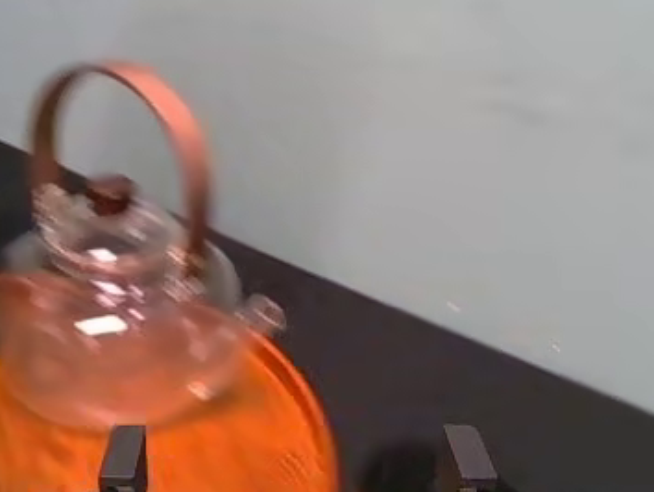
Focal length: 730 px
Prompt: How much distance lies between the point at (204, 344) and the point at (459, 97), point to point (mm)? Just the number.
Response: 241

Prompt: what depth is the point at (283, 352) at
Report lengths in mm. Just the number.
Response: 481

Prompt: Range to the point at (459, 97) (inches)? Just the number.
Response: 19.3

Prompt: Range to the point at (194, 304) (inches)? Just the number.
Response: 14.8

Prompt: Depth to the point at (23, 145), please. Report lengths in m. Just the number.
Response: 0.778

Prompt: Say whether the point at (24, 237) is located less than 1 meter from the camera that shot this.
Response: Yes.

